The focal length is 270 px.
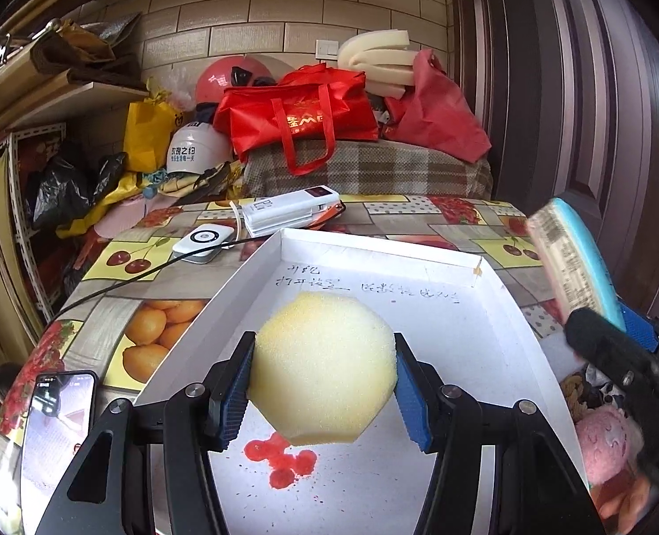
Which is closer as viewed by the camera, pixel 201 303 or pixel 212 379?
pixel 212 379

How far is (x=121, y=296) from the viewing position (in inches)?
9.29

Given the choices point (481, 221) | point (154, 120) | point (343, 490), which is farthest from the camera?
point (154, 120)

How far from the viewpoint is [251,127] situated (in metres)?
0.567

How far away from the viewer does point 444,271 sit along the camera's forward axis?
0.981ft

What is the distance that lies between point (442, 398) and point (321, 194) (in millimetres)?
380

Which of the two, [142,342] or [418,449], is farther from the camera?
[142,342]

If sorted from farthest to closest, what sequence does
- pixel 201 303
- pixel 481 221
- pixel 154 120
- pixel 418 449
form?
pixel 154 120, pixel 481 221, pixel 201 303, pixel 418 449

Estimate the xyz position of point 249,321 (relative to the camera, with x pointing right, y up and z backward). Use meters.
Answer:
(-0.070, -0.047, -0.227)

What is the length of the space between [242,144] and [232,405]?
64.4cm

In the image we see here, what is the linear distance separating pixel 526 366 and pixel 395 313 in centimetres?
13.2

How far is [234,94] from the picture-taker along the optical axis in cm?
55.1

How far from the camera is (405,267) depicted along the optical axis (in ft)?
1.000

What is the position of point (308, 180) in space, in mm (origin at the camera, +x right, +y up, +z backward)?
(-52, 221, -667)

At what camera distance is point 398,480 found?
0.373 ft

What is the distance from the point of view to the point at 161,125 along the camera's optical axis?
0.600 m

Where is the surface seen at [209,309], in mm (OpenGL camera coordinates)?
(-86, -29, -180)

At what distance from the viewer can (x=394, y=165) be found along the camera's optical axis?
0.682 metres

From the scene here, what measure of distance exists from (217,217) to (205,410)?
0.423m

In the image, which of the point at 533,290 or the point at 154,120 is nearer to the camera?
the point at 533,290

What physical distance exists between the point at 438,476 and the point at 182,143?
2.753 ft

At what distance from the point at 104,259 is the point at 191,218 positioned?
7.04 inches

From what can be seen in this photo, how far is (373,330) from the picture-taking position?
0.350ft
